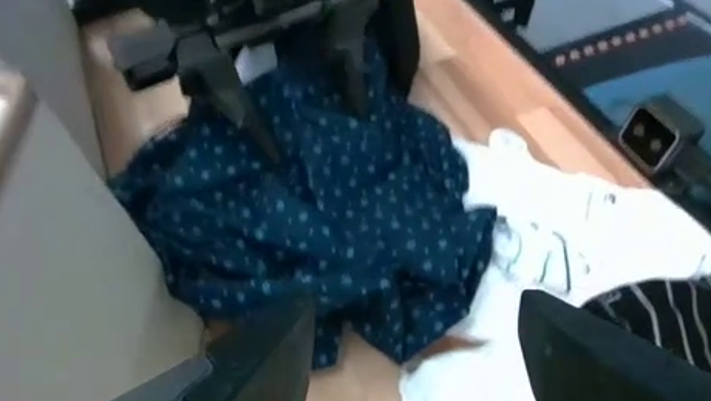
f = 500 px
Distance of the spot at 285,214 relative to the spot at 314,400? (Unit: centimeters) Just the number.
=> 11.8
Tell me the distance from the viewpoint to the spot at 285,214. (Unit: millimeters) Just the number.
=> 281
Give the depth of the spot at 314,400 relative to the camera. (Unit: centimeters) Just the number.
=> 30.3
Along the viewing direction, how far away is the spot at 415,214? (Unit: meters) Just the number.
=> 0.302
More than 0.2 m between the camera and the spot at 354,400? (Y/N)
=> Y
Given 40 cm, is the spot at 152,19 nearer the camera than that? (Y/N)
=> N
